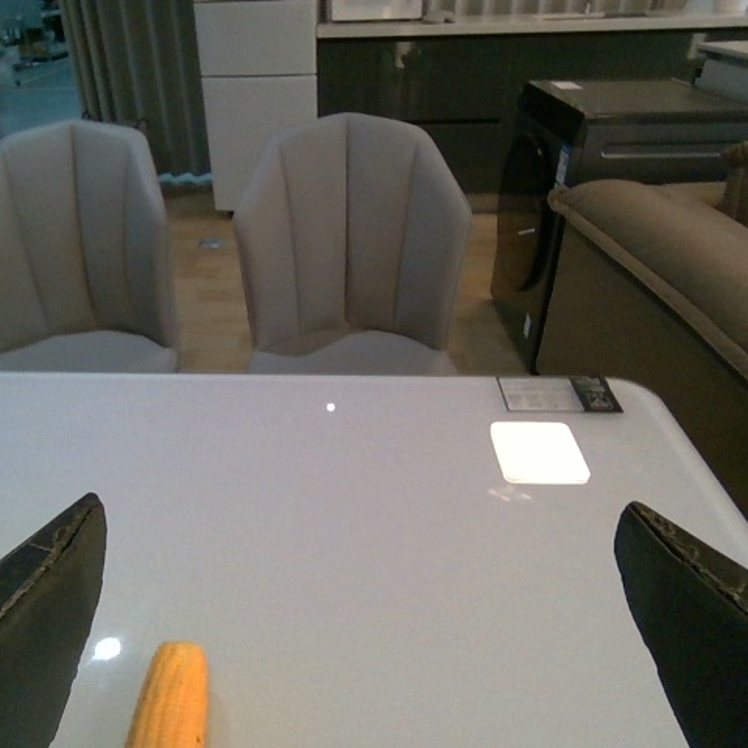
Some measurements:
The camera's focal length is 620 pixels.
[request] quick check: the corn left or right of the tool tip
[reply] Should be left.
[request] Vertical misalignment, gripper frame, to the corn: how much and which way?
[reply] I'd say 28.1 centimeters down.
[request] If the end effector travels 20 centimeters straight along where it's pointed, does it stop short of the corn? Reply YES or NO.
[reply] NO
